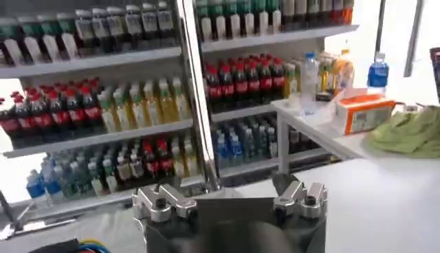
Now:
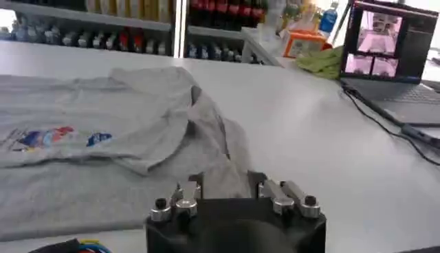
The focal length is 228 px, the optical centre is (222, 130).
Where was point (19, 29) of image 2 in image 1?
[47, 167]
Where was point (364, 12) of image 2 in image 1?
out of view
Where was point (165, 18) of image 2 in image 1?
[185, 114]
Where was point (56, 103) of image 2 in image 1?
out of view
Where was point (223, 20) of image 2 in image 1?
[246, 98]
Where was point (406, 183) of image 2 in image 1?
out of view
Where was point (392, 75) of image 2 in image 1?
out of view
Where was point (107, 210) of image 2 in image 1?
out of view
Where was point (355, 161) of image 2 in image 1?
out of view
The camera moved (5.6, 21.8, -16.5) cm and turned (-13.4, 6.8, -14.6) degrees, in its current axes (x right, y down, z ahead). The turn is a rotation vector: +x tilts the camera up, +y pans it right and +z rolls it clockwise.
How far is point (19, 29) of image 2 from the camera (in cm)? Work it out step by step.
Match in image 1: (47, 167)
Lens distortion: small
Without the rotation = (47, 167) rotated by (13.4, -6.8, 14.6) degrees = (0, 60)
Parallax in y = 60 - 29 = 31 px
Pixels from centre = 60 - 130 = -70 px
Depth = (focal length * move down - pixels from centre * move ahead) / parallax = (228 * 21.8 - (-70) * (-16.5)) / 31 = (4970.4 - 1155) / 31 = 3815.4 / 31 = 123.1 cm
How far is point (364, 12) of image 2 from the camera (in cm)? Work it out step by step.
Match in image 1: out of view, so can't triangulate
Estimated depth ~ 69.8 cm
